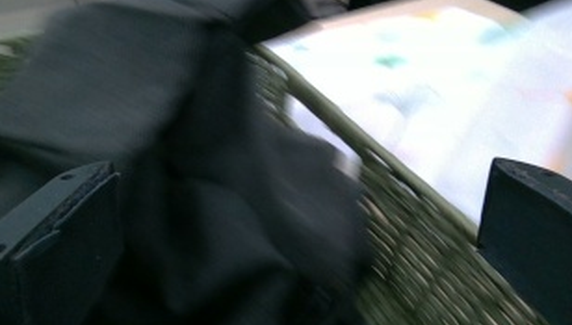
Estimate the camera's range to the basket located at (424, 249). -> ~23.8 centimetres
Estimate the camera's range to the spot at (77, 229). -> ~7.3 centimetres
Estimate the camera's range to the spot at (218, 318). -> ~16.2 centimetres
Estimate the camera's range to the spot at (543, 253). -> ~8.1 centimetres
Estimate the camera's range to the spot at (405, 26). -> ~62.2 centimetres
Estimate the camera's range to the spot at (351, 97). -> ~48.3 centimetres
